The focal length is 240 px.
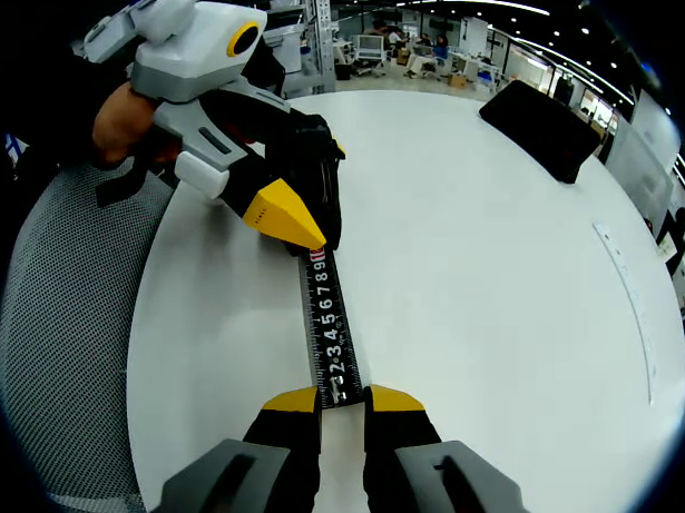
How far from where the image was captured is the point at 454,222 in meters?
0.189

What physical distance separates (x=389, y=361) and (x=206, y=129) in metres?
0.184

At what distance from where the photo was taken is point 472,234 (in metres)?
0.179

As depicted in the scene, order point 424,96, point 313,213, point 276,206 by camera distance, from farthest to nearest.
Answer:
point 424,96 → point 313,213 → point 276,206

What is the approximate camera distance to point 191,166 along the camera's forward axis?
0.111m

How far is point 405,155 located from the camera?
0.259 meters

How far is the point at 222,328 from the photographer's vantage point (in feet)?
0.462

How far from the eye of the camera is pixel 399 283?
0.519 feet

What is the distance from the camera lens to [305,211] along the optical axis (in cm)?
14.2

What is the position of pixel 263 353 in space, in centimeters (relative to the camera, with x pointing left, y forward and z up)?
(4.9, 13.1, -5.9)

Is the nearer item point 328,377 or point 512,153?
point 328,377

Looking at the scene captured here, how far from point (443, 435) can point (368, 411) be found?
0.061 metres

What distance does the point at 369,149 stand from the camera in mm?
270

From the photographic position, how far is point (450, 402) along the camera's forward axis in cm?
10.7

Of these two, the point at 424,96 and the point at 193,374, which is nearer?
the point at 193,374

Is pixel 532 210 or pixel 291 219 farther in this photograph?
pixel 532 210

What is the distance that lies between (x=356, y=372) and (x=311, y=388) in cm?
2.5

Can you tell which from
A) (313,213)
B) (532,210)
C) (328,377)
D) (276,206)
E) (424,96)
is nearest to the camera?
(328,377)

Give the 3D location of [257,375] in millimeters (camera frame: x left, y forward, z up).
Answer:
(51, 123, -71)

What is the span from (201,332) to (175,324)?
0.099ft

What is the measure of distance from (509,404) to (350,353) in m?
0.110

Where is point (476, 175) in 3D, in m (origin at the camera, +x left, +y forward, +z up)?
(-0.154, 0.231, 0.096)

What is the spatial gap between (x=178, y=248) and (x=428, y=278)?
0.226m
